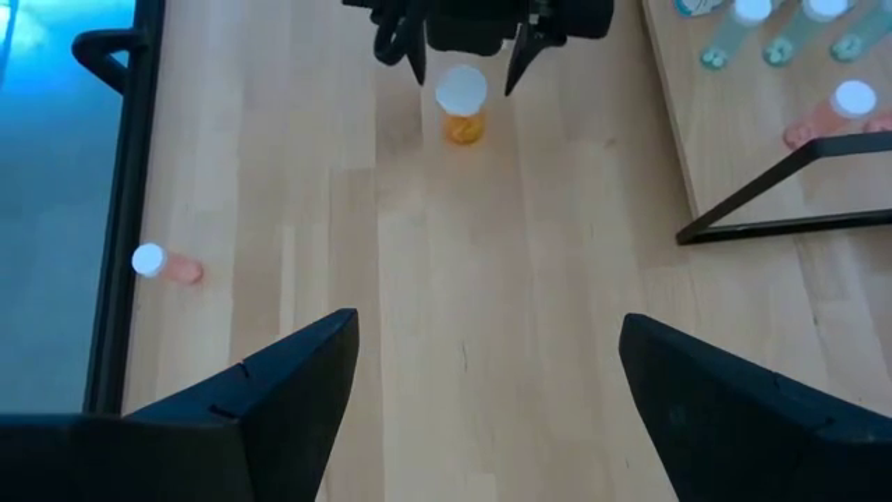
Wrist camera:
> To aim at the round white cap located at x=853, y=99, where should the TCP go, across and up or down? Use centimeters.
right by 27.6, up by 5.1
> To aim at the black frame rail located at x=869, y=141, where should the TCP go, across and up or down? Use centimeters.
right by 20.9, up by 3.1
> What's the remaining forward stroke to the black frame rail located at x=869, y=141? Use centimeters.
14.5
